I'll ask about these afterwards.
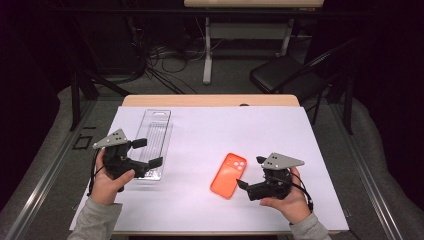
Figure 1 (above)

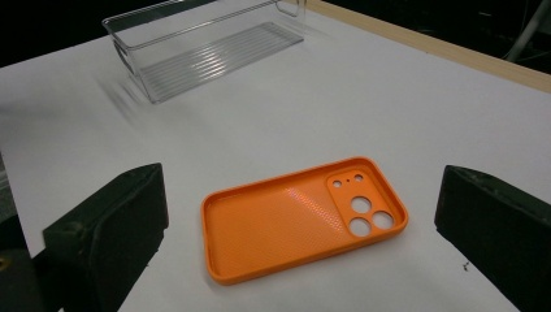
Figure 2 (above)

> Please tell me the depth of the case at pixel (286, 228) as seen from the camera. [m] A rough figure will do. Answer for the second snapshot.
roughly 0.22 meters
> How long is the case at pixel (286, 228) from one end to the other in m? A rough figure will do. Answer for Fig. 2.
roughly 0.16 meters
